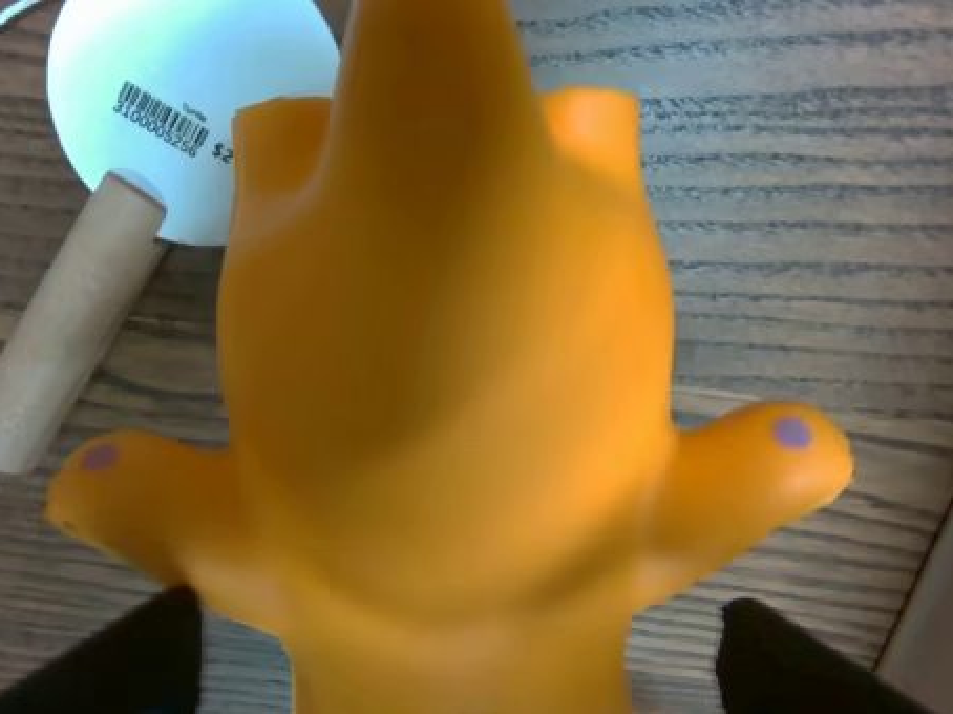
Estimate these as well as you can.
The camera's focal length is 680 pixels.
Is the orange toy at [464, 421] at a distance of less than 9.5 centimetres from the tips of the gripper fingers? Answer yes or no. Yes
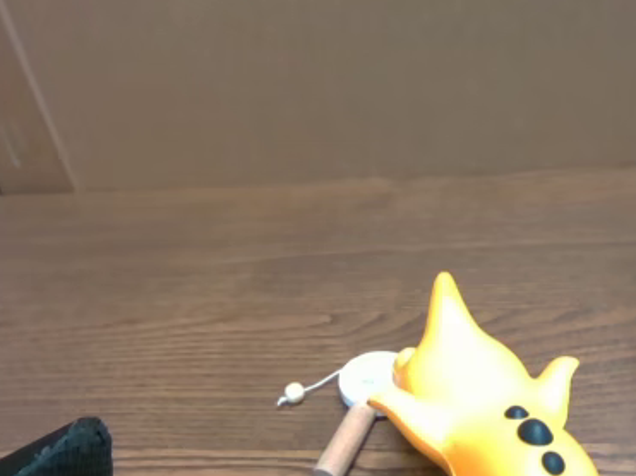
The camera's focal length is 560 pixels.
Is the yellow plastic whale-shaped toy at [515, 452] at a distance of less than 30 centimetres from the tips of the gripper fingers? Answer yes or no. Yes
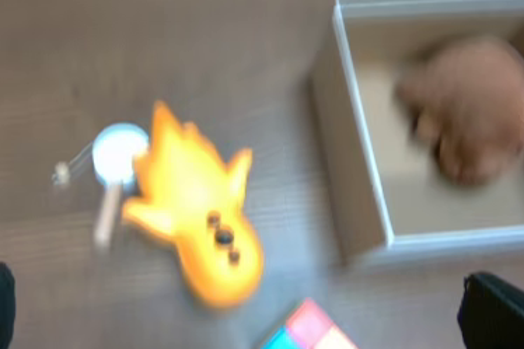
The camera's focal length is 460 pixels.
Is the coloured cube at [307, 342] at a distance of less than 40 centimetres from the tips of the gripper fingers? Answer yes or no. Yes
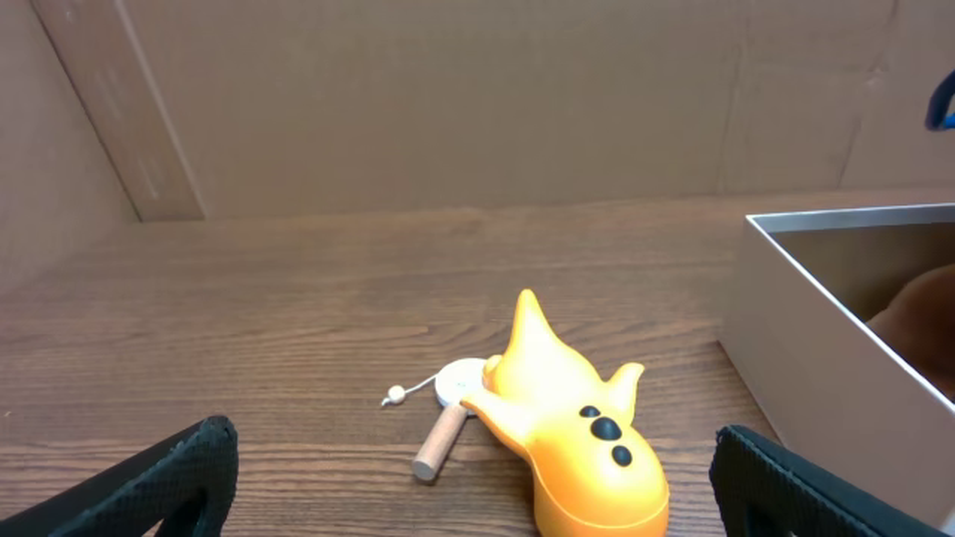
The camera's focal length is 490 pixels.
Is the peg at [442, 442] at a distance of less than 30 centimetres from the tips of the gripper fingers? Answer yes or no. Yes
